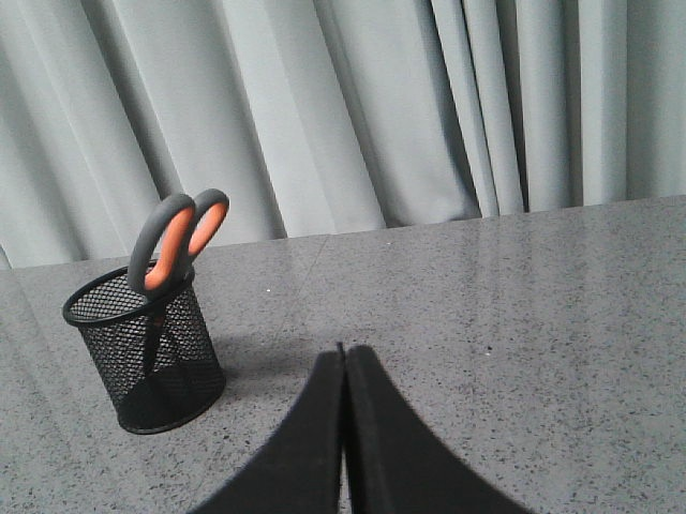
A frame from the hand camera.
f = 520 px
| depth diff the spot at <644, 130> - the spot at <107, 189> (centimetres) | -9.6 |
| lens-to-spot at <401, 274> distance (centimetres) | 51.2 |
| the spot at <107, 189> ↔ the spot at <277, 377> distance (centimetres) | 40.6 |
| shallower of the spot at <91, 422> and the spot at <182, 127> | spot at <91, 422> |
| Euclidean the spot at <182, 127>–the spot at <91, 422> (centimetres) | 35.2 |
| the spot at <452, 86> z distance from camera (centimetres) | 56.8 |
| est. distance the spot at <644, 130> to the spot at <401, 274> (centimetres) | 31.6 |
